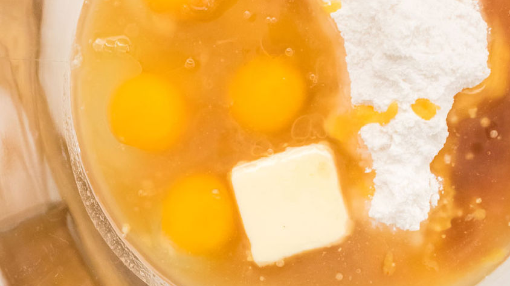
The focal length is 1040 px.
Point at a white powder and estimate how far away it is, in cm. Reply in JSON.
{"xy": [403, 67], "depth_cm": 37.1}
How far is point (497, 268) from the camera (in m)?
0.41
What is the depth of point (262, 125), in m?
0.40
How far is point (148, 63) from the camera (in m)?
0.40
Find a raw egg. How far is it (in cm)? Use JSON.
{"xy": [198, 214], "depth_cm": 40.3}
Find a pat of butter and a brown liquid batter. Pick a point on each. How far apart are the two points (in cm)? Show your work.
Pat of butter: pixel (290, 202), depth ~ 38.9 cm
Brown liquid batter: pixel (307, 37), depth ~ 40.0 cm
Difference in the image plane ~ 6.2 cm
Depth difference = 40.0 - 38.9 = 1.1 cm
Distance = sqrt(difference in the image plane**2 + depth difference**2) = sqrt(6.2**2 + 1.1**2) = 6.3 cm
